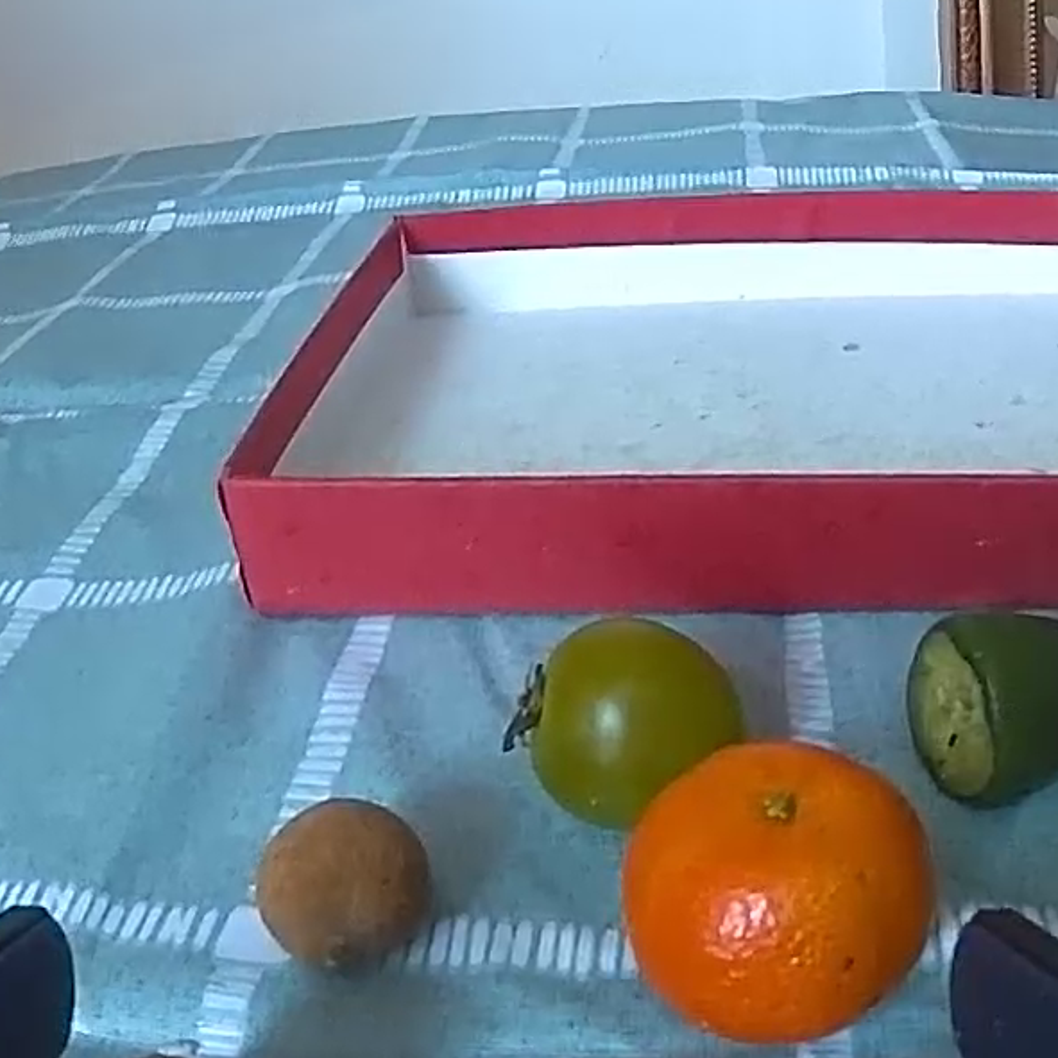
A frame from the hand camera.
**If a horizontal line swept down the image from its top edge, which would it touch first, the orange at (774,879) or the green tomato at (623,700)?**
the green tomato

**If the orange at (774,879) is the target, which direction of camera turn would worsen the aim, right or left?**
left

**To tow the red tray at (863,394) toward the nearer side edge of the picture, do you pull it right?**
yes

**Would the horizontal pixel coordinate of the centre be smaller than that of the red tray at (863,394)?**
yes

